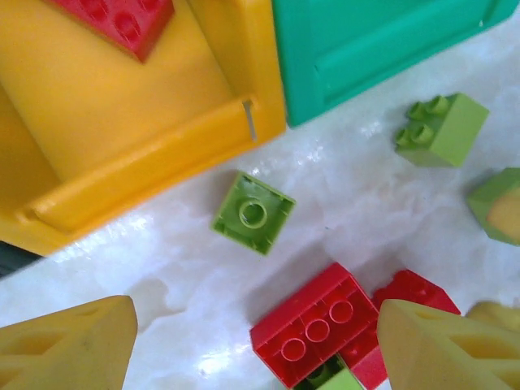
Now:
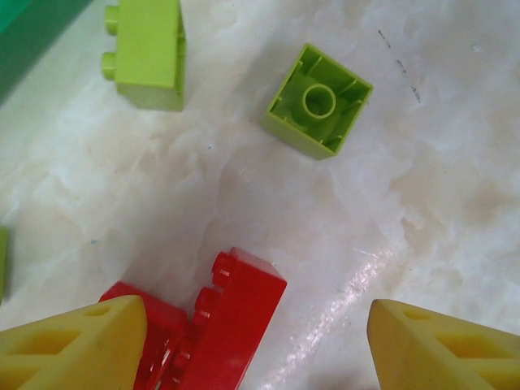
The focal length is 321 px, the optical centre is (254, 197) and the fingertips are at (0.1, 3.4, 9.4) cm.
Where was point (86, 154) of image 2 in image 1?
[349, 168]
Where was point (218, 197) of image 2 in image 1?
[414, 232]
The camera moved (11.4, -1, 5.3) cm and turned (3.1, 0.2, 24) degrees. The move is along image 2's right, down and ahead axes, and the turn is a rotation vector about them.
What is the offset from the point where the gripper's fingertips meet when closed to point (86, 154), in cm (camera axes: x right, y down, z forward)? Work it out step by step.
In image 1: (349, 168)
Lens distortion: small
Without the rotation = (349, 168) rotated by (-3.1, -0.2, -24) degrees = (331, 149)
Disparity in x = 331 - 86 = 245 px
Pixels from centre = 331 - 254 = 77 px
Depth = (focal length * move right - pixels from centre * move ahead) / disparity = (321 * 11.4 - 77 * 5.3) / 245 = (3659.4 - 408.1) / 245 = 3251.3 / 245 = 13.3 cm
Right of the camera = (x - centre x) * depth / focal length = (86 - 254) * 13.3 / 321 = -7.0 cm
Down from the camera = (y - centre y) * depth / focal length = (154 - 197) * 13.3 / 321 = -1.8 cm
Offset = (right, down, depth) - fingertips = (-7.0, -1.8, 13.3) - (0.1, 3.4, 9.4) = (-7.1, -5.2, 3.9) cm
Between the fingers? no
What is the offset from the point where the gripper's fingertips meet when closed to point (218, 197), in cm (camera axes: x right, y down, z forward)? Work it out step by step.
In image 1: (414, 232)
Lens distortion: small
Without the rotation = (414, 232) rotated by (-3.1, -0.2, -24) degrees = (417, 181)
Disparity in x = 417 - 218 = 199 px
Pixels from centre = 417 - 254 = 163 px
Depth = (focal length * move right - pixels from centre * move ahead) / disparity = (321 * 11.4 - 163 * 5.3) / 199 = (3659.4 - 863.9) / 199 = 2795.5 / 199 = 14.0 cm
Right of the camera = (x - centre x) * depth / focal length = (218 - 254) * 14.0 / 321 = -1.6 cm
Down from the camera = (y - centre y) * depth / focal length = (197 - 197) * 14.0 / 321 = 0.0 cm
Offset = (right, down, depth) - fingertips = (-1.6, 0.0, 14.0) - (0.1, 3.4, 9.4) = (-1.7, -3.4, 4.6) cm
Between the fingers? no
